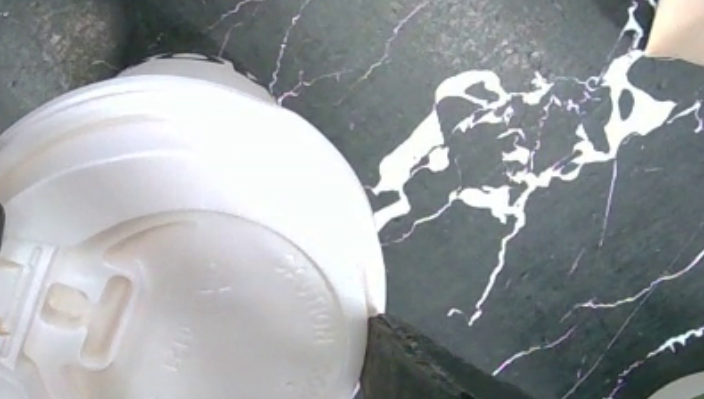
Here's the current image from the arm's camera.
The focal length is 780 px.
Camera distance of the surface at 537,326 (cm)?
approximately 29.4 centimeters
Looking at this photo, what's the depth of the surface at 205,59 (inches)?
approximately 9.5 inches
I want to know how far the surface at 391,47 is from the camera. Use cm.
approximately 24.9 centimeters
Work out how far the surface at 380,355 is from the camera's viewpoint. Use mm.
approximately 135 millimeters
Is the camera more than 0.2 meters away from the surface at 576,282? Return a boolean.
true
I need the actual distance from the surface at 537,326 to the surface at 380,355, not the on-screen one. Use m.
approximately 0.171 meters
